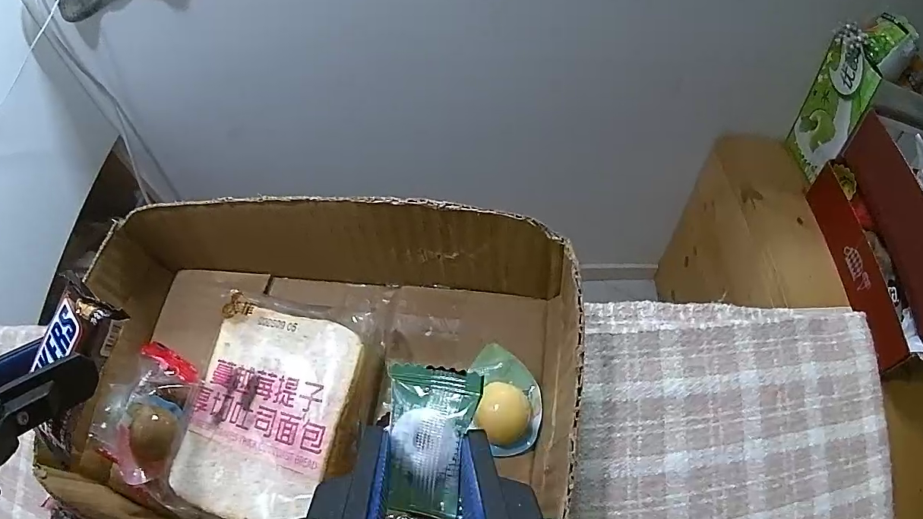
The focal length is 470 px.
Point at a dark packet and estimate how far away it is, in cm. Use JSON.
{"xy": [83, 325], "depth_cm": 15.0}
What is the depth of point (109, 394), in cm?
23.9
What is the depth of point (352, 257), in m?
0.245
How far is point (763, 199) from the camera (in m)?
0.525
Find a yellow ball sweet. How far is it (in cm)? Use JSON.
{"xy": [501, 414], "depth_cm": 19.8}
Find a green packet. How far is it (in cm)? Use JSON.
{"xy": [434, 404], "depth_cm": 12.7}
